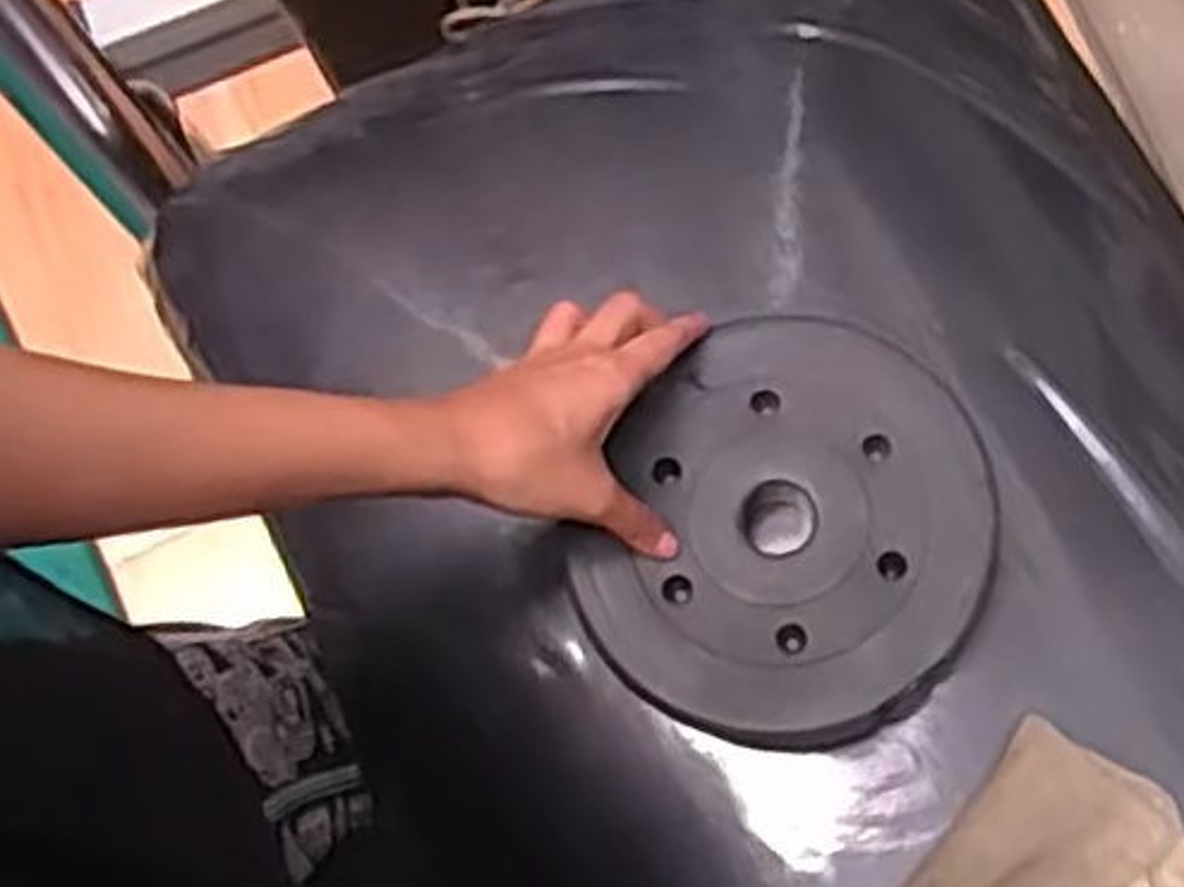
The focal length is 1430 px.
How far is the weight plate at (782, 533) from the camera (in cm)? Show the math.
Edges: (779, 315), (782, 751)
Physical span ~ 17.3 cm
Span in pixels = sqrt((782 - 779)**2 + (751 - 315)**2) = 436 px
Depth = focal length * physical span / span in pixels = 1430 * 17.3 / 436 = 56.7 cm
